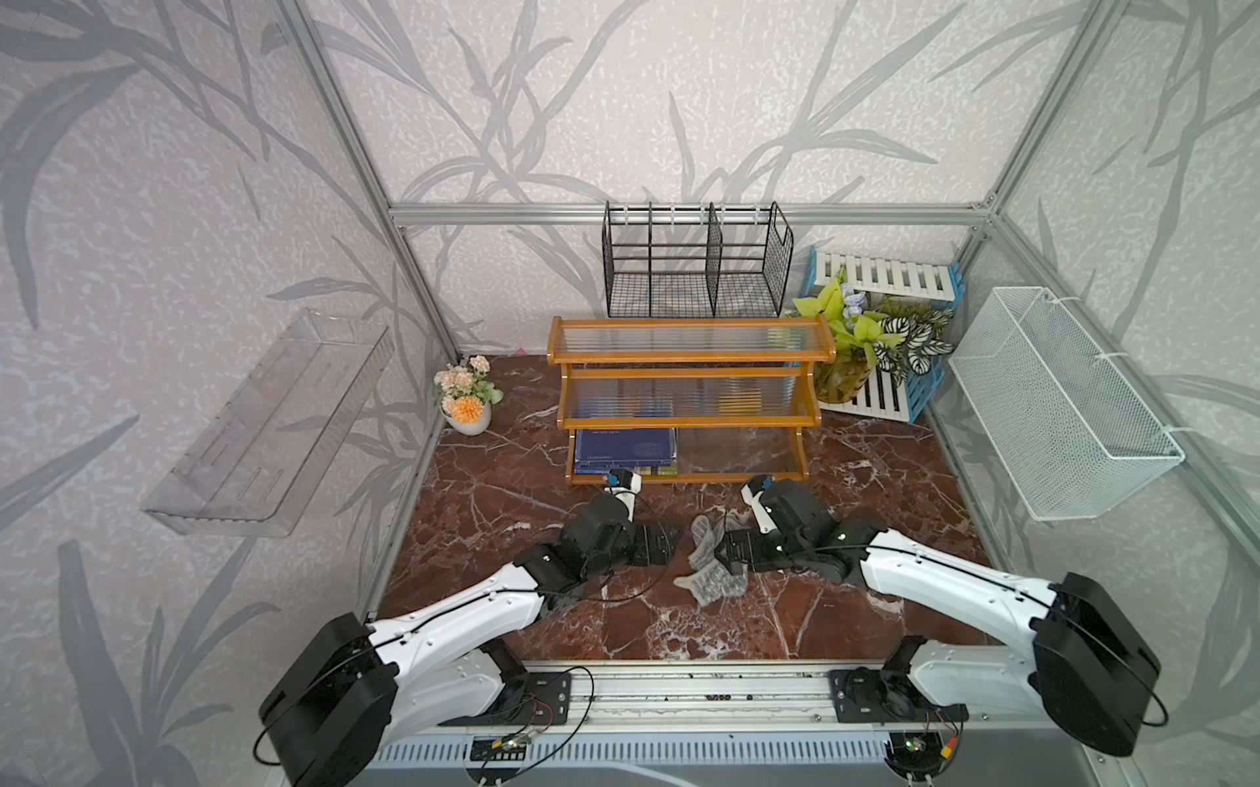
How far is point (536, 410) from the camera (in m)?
1.123
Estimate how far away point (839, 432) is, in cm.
108.3
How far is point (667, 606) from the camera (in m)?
0.842
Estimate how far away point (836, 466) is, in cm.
102.6
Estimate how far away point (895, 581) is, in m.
0.552
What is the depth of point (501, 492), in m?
0.986
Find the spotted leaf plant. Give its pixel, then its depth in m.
(923, 342), 0.899 m
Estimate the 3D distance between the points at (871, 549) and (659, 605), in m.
0.413
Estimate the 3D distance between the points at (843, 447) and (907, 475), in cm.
13.6
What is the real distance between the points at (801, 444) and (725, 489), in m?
0.187
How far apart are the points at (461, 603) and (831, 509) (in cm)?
71.2
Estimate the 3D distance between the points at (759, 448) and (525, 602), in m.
0.632
